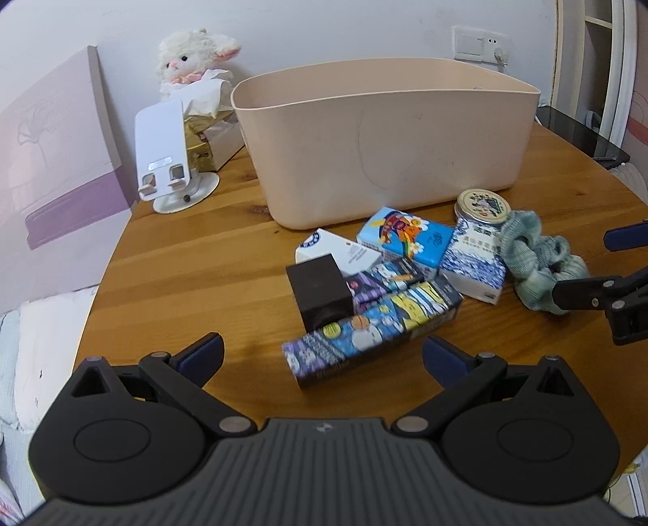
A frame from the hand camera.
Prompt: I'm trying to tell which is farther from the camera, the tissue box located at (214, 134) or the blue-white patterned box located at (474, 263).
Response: tissue box

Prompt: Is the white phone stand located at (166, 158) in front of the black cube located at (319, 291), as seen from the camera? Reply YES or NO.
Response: NO

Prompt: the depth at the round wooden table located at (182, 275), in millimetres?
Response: 249

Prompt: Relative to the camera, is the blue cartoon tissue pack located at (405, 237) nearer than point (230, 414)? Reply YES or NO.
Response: NO

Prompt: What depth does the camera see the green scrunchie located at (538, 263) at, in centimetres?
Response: 18.3

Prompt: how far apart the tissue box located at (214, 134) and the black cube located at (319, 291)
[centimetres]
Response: 31.3

